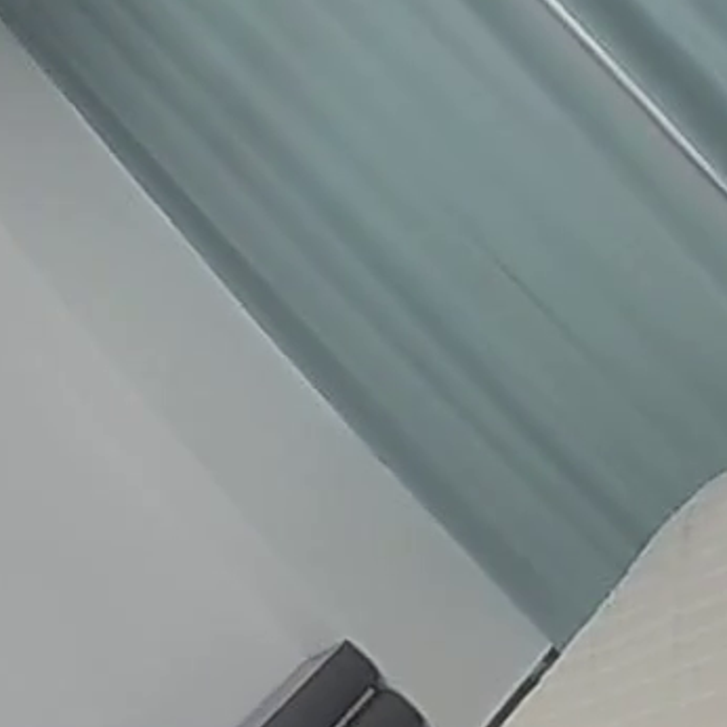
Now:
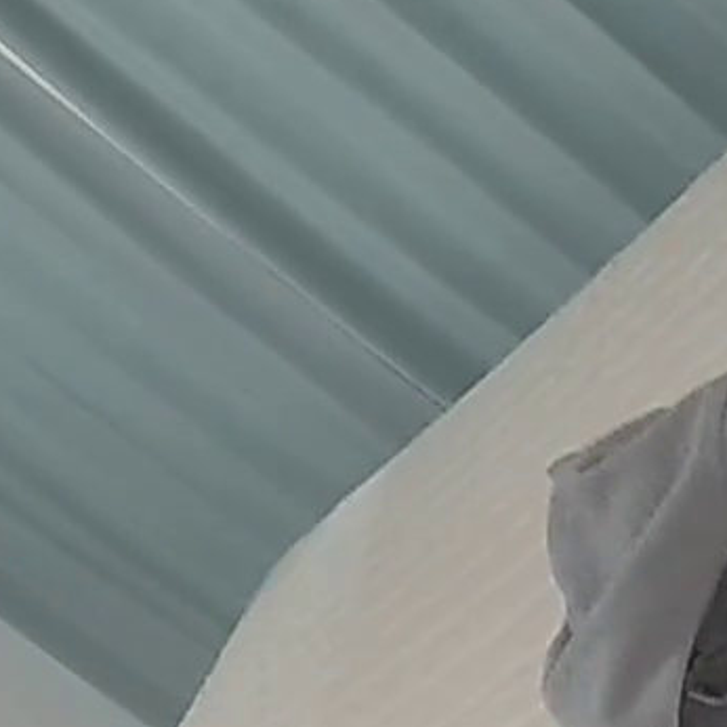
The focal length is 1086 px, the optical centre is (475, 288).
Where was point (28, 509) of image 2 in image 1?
[448, 385]
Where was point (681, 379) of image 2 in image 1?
out of view
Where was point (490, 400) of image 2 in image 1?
out of view
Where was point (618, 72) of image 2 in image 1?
out of view
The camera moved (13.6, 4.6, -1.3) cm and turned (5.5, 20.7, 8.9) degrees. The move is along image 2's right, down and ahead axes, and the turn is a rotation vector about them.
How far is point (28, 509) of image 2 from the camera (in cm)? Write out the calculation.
In image 1: (448, 385)
Lens distortion: too large to triangulate
Depth ≈ 264.8 cm
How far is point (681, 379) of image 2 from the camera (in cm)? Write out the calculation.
In image 1: out of view, so can't triangulate
Depth ≈ 98.9 cm
